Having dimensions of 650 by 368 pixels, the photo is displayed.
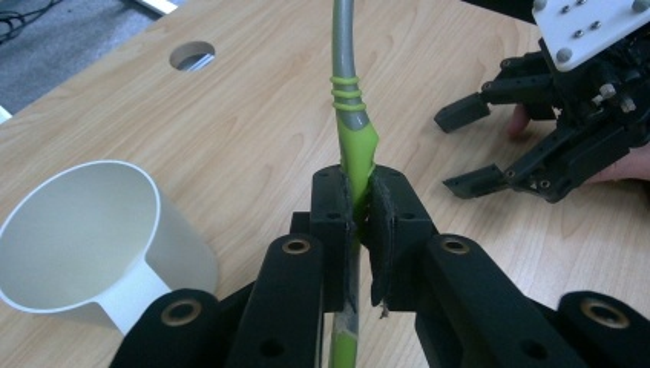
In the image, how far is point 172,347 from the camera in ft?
0.164

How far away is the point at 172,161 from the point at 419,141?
0.713 feet

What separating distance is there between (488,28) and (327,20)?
0.183 metres

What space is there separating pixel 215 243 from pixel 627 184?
33.0cm

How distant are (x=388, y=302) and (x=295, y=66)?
311 mm

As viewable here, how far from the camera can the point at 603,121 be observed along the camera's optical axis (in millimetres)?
194

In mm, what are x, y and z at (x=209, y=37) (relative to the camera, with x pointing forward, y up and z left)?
(379, 168, 133)

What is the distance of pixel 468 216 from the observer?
0.839ft

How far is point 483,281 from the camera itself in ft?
0.202

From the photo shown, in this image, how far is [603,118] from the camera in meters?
0.194

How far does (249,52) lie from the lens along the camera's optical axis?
0.363 meters

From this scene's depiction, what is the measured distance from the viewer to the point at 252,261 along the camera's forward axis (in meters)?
0.242

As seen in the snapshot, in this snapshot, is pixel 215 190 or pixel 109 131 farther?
pixel 109 131

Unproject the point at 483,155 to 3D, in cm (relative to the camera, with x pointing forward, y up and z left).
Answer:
(28.5, 2.5, -13.6)

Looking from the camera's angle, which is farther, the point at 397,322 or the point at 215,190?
the point at 215,190

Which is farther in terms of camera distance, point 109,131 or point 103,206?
point 109,131

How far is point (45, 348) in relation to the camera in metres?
0.215
